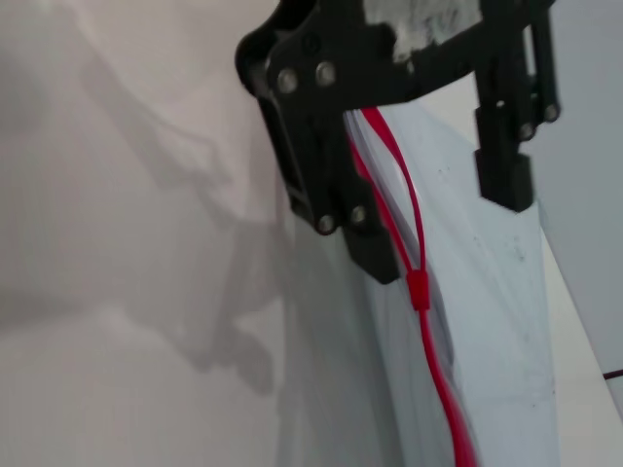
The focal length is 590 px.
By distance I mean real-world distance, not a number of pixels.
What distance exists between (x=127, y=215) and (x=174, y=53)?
0.087 meters

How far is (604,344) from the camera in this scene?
15.49 inches

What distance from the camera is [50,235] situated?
0.201 m

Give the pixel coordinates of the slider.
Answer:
(419, 288)

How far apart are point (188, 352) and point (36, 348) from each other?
50 millimetres

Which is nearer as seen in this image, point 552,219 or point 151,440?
point 151,440

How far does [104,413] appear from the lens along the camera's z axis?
0.189 metres

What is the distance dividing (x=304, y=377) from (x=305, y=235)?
6.5cm

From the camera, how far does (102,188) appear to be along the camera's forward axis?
0.219m

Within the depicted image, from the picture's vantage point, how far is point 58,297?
0.638ft

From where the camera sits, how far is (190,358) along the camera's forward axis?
21.4cm

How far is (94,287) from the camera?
0.203 metres

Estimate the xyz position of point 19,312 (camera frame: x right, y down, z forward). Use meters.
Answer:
(-0.093, 0.024, 0.186)

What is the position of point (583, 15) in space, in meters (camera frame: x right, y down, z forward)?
(0.191, -0.159, 0.429)

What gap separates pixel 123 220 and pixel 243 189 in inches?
2.29

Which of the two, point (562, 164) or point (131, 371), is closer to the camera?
point (131, 371)

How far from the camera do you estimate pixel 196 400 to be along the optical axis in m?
0.209
